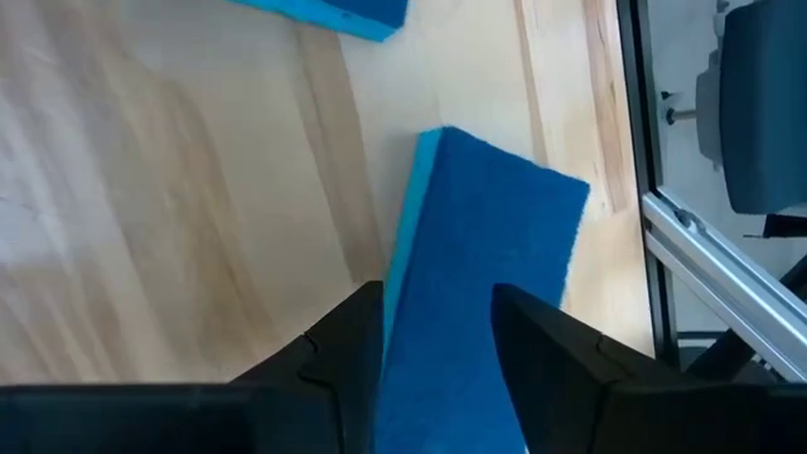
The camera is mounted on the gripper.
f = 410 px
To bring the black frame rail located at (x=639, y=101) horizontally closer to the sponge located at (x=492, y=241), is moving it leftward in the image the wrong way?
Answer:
No
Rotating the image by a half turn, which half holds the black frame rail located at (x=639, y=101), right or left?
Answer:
Left
